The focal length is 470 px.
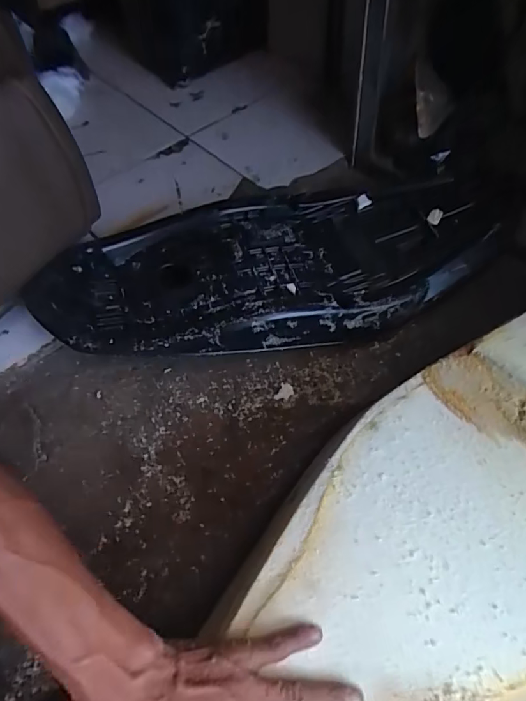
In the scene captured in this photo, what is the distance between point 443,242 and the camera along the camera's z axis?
0.706 m

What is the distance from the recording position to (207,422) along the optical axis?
2.070 ft

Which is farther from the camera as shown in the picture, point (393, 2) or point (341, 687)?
point (393, 2)

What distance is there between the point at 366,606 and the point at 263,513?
6.88 inches

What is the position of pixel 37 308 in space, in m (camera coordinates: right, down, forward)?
(-0.290, -0.055, 0.603)

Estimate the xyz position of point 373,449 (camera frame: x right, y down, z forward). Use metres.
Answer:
(0.114, 0.103, 0.485)

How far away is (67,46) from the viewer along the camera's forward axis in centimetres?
105.5

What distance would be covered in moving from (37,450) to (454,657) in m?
0.533

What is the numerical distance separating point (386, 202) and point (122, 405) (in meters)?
0.530

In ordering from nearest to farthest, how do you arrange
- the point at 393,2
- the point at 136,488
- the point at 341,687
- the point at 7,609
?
1. the point at 7,609
2. the point at 341,687
3. the point at 136,488
4. the point at 393,2

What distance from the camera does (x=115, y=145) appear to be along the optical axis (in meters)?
0.968

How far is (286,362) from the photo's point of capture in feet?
2.207

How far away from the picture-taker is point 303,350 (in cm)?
67.7

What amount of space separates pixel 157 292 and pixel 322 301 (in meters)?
0.231

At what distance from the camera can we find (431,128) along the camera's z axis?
30.67 inches

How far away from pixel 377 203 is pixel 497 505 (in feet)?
1.684

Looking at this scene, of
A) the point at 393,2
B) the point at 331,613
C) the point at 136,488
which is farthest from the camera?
the point at 393,2

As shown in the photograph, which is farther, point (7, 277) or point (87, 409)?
point (87, 409)

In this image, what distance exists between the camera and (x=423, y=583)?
41.3 cm

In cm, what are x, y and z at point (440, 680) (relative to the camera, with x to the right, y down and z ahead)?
(14.1, 26.1, 37.1)

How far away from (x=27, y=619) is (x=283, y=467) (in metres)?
0.346

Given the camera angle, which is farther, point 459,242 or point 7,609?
point 459,242

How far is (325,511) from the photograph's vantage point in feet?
1.487
